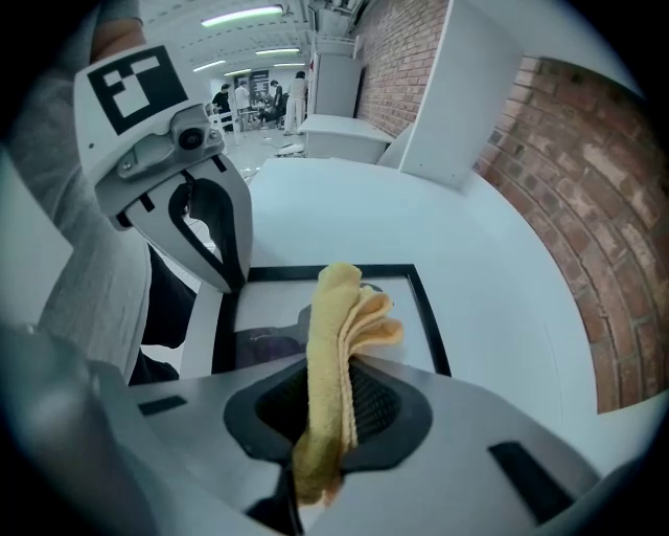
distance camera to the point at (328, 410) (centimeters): 7.4
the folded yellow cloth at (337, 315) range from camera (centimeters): 10.6
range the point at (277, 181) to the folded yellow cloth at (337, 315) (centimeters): 28.0
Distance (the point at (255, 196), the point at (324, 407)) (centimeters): 28.8
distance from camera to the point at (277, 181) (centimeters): 26.5
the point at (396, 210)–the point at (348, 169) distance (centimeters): 17.6
